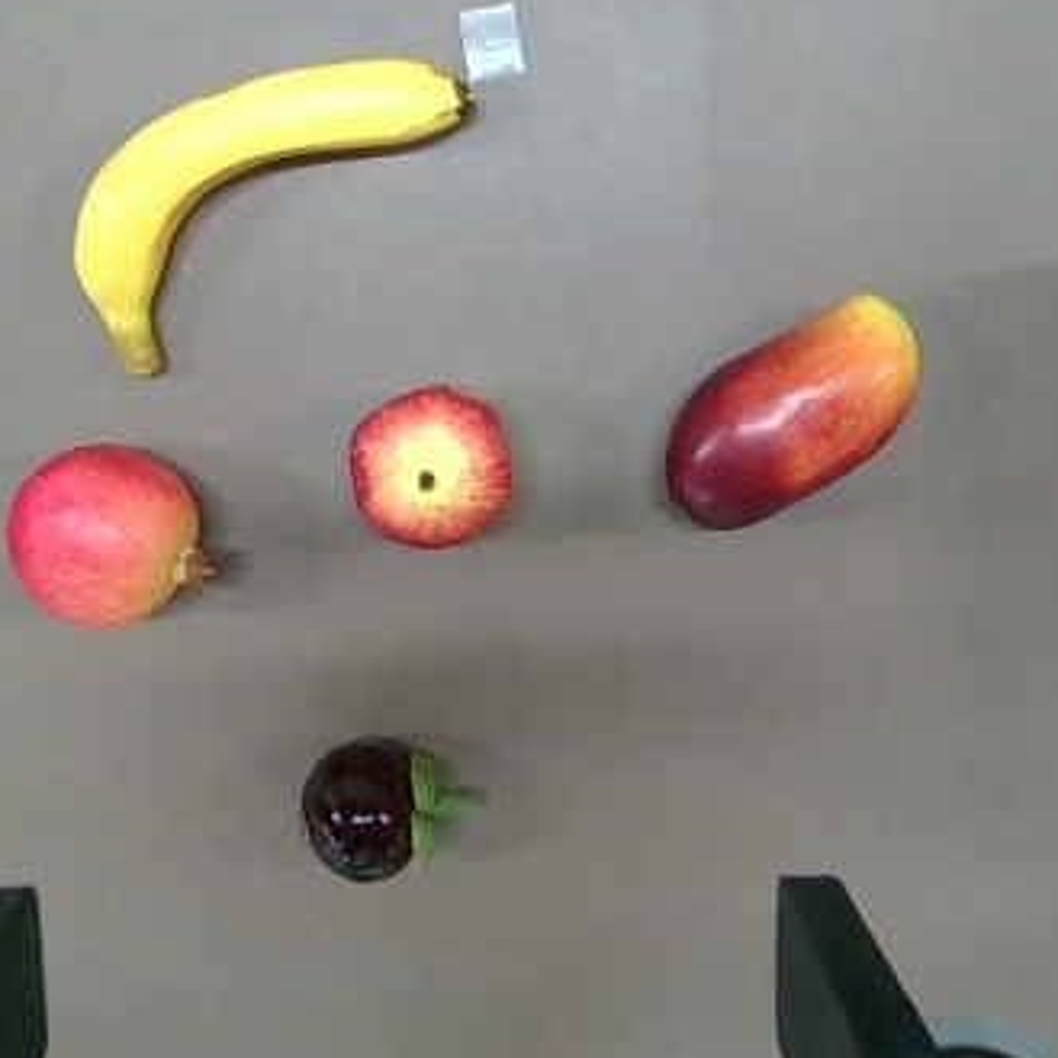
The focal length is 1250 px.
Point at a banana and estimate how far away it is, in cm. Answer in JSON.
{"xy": [345, 104], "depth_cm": 50.8}
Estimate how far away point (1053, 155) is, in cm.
53.4
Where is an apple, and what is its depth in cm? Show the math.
Pixel: (432, 474)
Opposite edges: (354, 494), (504, 444)
Span in the image = sqrt((504 - 354)^2 + (494 - 444)^2) = 158 px
Real span: about 6.4 cm
Distance = focal length * real span / span in the image = 1250 * 6.4 / 158 = 50.6 cm
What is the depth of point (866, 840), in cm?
58.6
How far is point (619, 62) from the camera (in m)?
0.532
